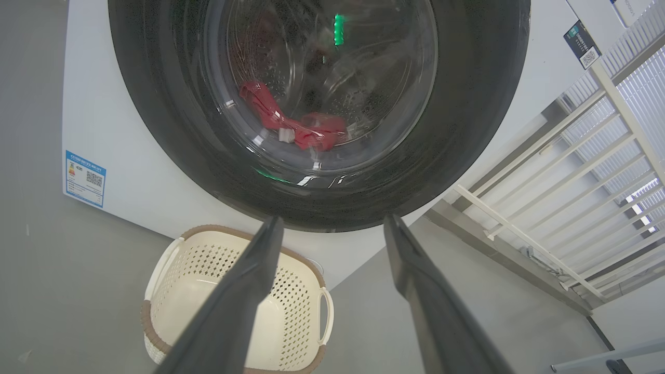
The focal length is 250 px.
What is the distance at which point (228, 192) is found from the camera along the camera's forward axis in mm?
430

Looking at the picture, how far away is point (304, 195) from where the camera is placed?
0.449 metres

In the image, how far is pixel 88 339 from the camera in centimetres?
36.5

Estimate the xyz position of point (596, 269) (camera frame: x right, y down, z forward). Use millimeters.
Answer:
(1858, 503, 1717)

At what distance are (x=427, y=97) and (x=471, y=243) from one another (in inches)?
56.79

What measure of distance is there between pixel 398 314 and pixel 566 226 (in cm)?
139.9

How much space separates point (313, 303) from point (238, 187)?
0.932 ft

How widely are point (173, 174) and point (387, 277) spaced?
0.816 meters

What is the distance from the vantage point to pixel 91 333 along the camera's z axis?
37.2 centimetres

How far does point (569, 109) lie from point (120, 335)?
1.840m

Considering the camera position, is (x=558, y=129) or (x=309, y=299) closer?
(x=309, y=299)

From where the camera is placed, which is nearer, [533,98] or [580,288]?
[533,98]

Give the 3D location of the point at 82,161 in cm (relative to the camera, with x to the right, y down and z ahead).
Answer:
(-43.0, -6.4, 41.5)

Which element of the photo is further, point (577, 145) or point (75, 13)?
point (577, 145)

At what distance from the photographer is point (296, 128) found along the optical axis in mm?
456

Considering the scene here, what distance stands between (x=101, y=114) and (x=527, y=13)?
57.7 centimetres

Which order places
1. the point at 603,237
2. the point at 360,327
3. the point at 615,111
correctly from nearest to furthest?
1. the point at 360,327
2. the point at 615,111
3. the point at 603,237

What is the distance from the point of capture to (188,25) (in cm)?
30.6

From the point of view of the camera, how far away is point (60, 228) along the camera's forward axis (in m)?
0.425

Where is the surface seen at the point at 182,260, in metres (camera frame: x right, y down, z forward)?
(-0.291, 0.118, 0.482)

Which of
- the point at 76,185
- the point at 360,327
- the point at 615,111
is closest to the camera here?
the point at 76,185

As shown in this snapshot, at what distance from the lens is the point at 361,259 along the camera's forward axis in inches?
22.36

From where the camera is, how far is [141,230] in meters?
0.517
